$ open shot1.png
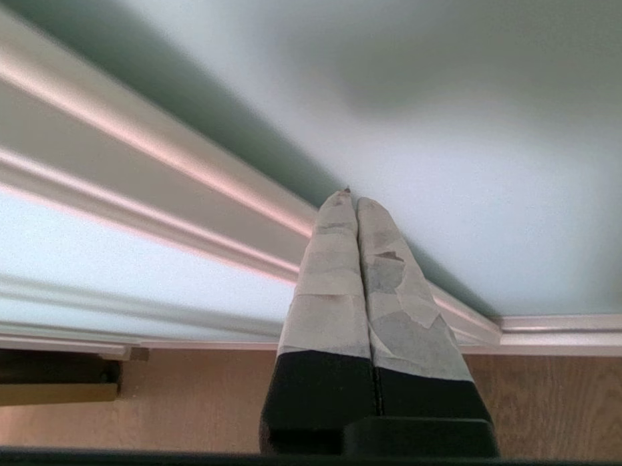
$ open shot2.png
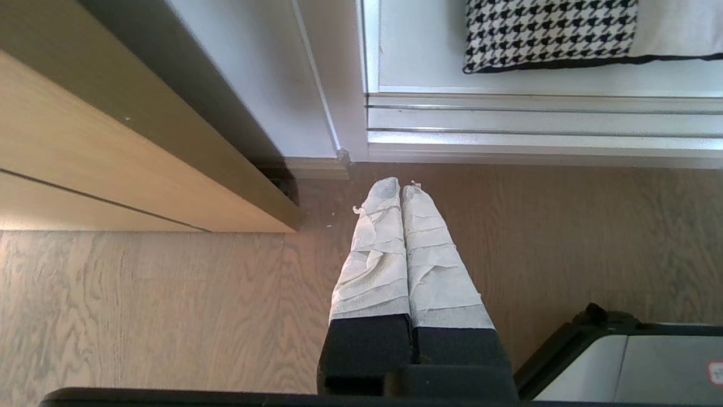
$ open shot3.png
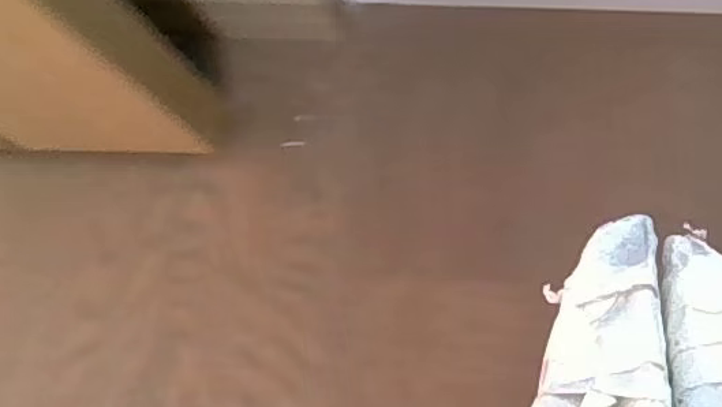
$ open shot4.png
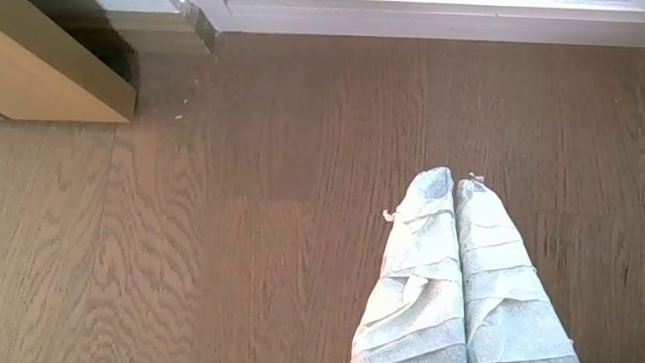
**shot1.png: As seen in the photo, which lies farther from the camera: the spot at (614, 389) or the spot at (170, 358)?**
the spot at (170, 358)

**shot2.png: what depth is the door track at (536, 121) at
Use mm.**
about 631 millimeters

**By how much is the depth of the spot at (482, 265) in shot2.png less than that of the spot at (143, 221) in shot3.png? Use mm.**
99 millimeters

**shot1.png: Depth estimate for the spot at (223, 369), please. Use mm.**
about 1019 millimeters

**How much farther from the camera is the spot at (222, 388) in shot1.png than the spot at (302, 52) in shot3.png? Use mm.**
238 millimeters

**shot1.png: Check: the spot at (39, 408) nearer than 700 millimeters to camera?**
no

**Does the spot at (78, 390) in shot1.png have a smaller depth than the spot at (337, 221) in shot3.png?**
no

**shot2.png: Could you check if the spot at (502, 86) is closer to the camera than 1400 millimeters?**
yes

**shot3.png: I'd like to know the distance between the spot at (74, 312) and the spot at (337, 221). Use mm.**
about 214 millimeters

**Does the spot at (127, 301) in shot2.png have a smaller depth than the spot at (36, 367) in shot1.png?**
yes

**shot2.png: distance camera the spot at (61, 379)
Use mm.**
about 641 millimeters

